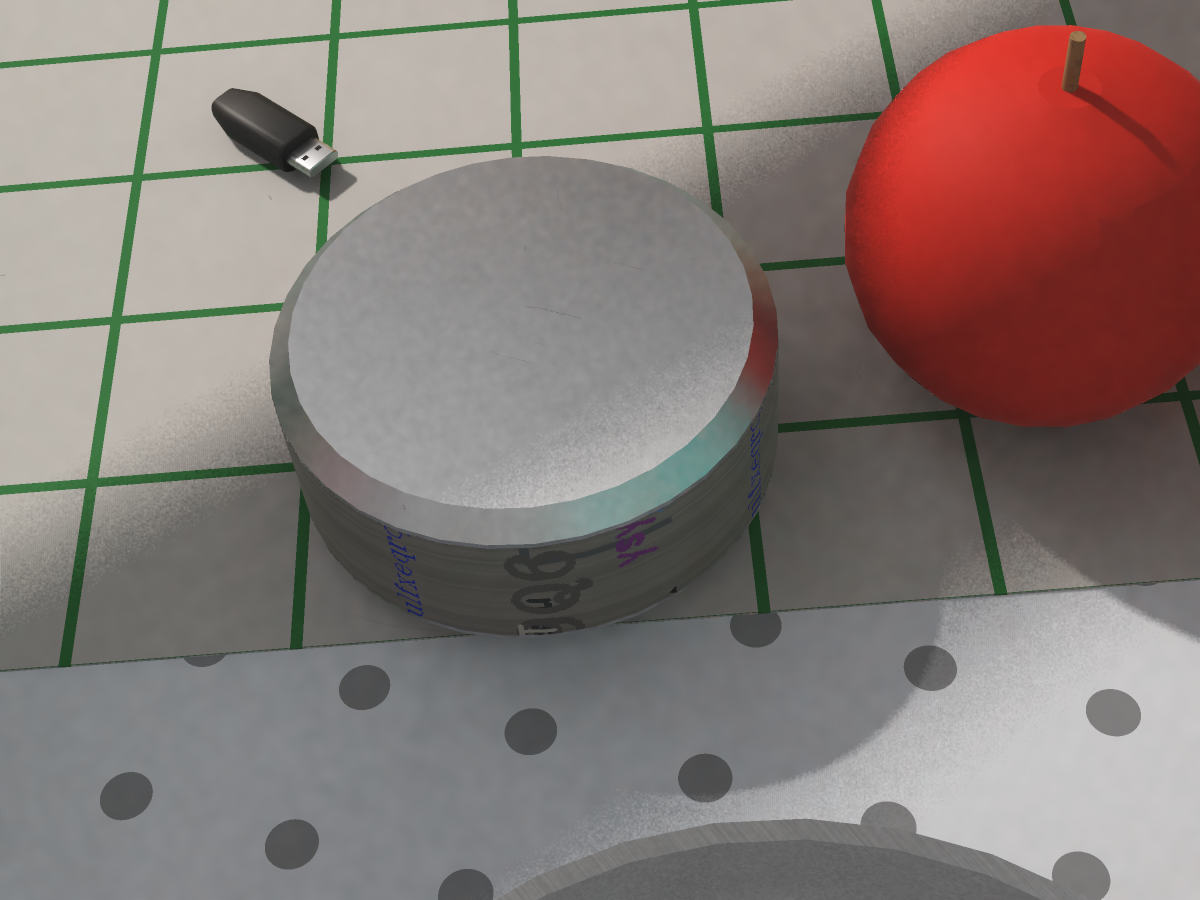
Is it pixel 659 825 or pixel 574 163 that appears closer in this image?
pixel 659 825

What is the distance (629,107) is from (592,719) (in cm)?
14.4

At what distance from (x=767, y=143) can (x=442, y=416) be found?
0.116 meters

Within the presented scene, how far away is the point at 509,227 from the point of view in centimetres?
32.2

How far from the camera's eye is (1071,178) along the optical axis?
286 mm

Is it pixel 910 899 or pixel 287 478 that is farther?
pixel 287 478

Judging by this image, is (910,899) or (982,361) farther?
(982,361)

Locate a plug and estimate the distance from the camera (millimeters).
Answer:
(272, 132), 382 millimeters

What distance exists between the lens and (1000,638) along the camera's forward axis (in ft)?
1.007

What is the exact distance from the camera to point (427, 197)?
328mm

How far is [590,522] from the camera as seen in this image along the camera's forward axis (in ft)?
0.941

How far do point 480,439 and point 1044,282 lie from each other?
3.56 inches

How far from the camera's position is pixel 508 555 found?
0.289m

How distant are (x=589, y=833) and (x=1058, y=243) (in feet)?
0.380

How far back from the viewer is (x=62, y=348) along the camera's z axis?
360 mm

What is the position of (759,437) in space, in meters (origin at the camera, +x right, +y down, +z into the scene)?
(0.026, -0.002, 0.305)

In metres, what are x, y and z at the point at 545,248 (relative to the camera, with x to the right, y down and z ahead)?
(-0.009, -0.034, 0.319)

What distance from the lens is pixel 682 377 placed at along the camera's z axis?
299mm
